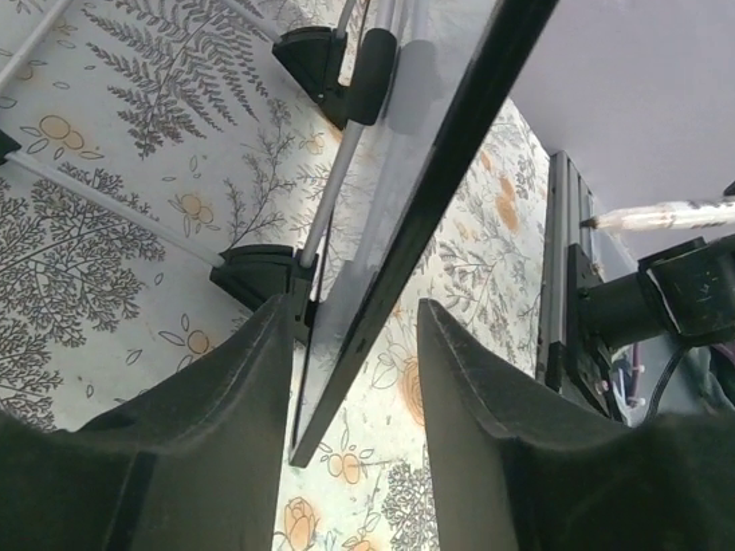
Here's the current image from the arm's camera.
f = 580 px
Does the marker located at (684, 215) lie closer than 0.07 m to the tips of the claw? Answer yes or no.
No.
